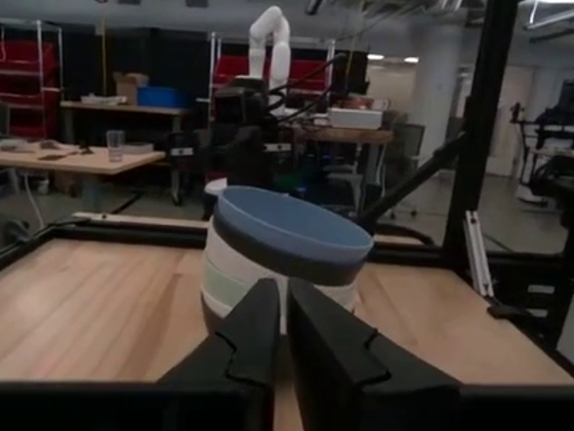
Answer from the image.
### For the blue bowl seen at (292, 237), what's the left/right correction for the gripper?
2.3 cm to the right

### By how much should the gripper move forward to bring its tips level with the blue bowl seen at (292, 237)?
approximately 22.0 cm

